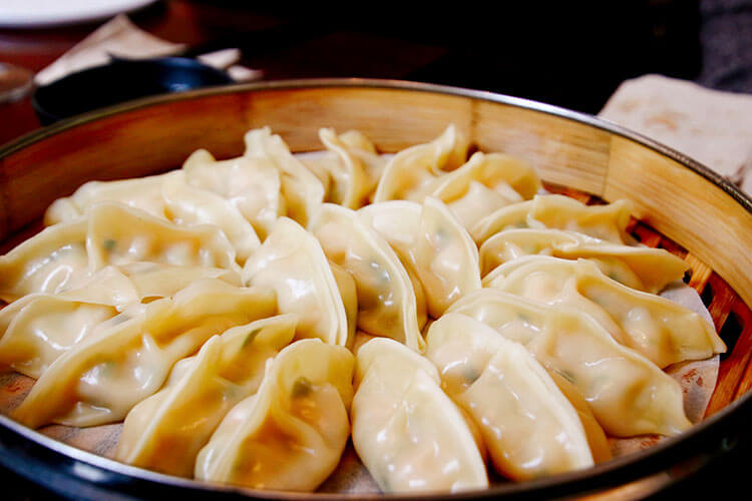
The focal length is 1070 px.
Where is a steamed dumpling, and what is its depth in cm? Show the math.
Pixel: (136, 355)
Edges: (20, 421), (271, 291)
Apparent span = √((271 − 20)² + (421 − 291)²) = 283 px
Physical span ≈ 9.3 cm
Depth = focal length × physical span / apparent span = 1070 × 9.3 / 283 = 35.2 cm
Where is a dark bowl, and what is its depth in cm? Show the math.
Pixel: (121, 85)
Edges: (31, 101), (224, 71)
Apparent span = √((224 − 31)² + (101 − 71)²) = 195 px
Physical span ≈ 9.0 cm
Depth = focal length × physical span / apparent span = 1070 × 9.0 / 195 = 49.4 cm
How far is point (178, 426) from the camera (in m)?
0.333
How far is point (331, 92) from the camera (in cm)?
45.8
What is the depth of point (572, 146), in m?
0.430
